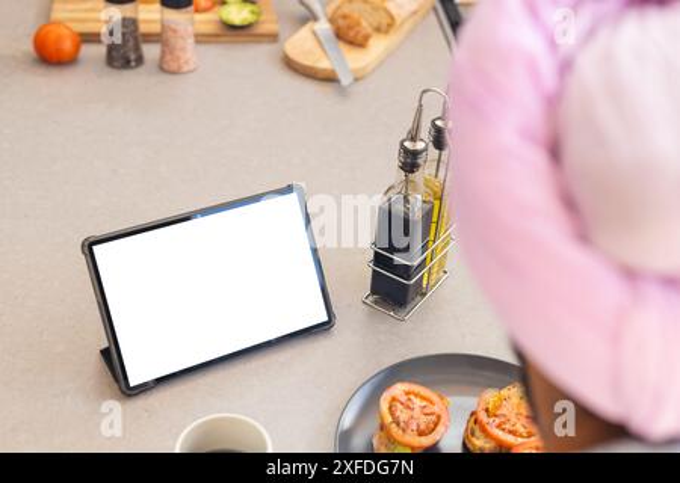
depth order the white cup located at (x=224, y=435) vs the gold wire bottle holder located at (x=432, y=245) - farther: the gold wire bottle holder
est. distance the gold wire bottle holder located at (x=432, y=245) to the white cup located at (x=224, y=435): 1.1 feet
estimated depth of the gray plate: 4.5 feet
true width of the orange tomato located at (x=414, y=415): 0.2 feet
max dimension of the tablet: 0.7 feet
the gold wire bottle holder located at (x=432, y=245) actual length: 0.8 feet
